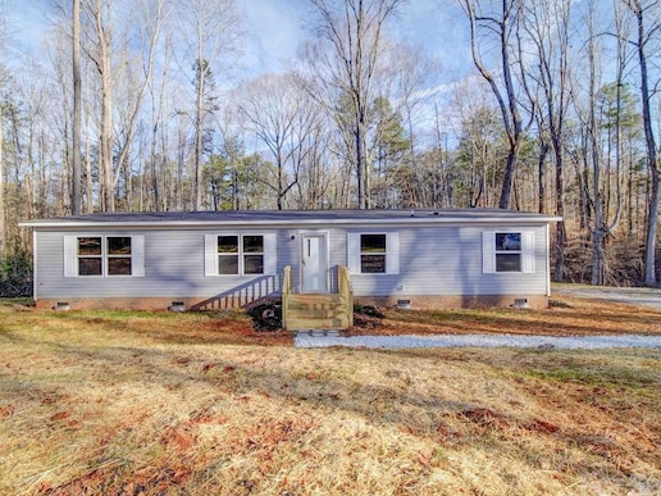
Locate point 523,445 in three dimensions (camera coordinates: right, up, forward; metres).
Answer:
(1.33, -1.37, 2.74)

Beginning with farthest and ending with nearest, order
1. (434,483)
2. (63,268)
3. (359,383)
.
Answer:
(63,268), (359,383), (434,483)

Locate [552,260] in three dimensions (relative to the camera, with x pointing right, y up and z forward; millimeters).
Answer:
(11957, -668, 21284)

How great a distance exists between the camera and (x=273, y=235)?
387 inches

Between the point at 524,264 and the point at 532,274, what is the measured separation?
1.09ft

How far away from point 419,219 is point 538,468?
7.86 meters

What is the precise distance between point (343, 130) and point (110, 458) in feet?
72.6

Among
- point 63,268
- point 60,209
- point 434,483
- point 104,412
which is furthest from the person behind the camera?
point 60,209

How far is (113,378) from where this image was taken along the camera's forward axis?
3.76 meters

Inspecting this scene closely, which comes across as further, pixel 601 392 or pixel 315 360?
pixel 315 360

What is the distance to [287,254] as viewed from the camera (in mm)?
9903

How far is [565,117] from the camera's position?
2019cm

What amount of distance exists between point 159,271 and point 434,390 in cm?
810

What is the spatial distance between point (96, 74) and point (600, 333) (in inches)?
942

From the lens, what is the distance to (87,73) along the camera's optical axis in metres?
19.1

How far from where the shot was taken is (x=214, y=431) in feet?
8.88

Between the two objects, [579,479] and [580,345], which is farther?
[580,345]

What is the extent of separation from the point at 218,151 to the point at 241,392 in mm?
28105

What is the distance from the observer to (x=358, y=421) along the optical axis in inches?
117

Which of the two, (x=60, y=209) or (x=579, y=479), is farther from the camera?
(x=60, y=209)

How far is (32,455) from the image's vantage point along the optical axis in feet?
7.45

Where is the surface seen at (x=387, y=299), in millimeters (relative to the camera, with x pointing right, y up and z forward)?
(1471, -1353, 10091)

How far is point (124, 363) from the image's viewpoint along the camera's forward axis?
4367 mm
